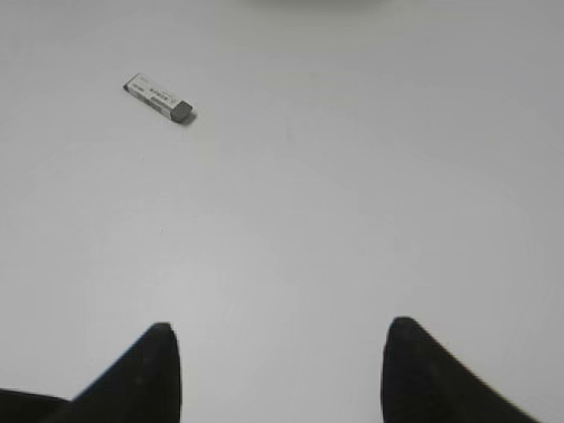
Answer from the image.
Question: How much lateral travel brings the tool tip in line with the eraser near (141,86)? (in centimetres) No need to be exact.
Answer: Should be 10 centimetres left.

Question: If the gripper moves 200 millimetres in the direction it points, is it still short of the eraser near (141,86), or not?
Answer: Yes.

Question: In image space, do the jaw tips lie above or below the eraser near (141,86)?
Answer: The jaw tips appear below the eraser near (141,86) in the shot.

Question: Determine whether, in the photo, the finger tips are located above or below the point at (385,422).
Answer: The finger tips appear above the point at (385,422) in the photo.

